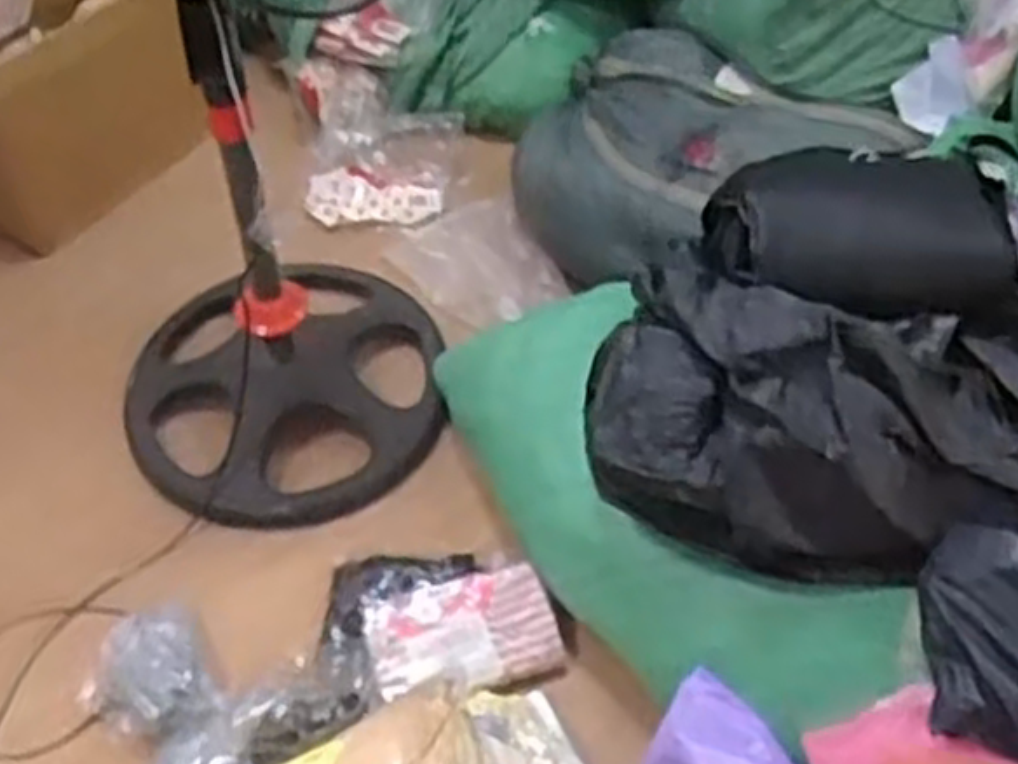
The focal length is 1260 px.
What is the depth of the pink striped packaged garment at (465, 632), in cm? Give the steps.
Edges: (368, 659), (556, 614)
True span ≈ 23.3 cm
Span in pixels = sqrt((556 - 368)^2 + (659 - 614)^2) = 193 px
Distance = focal length * true span / span in pixels = 1260 * 23.3 / 193 = 152.1 cm
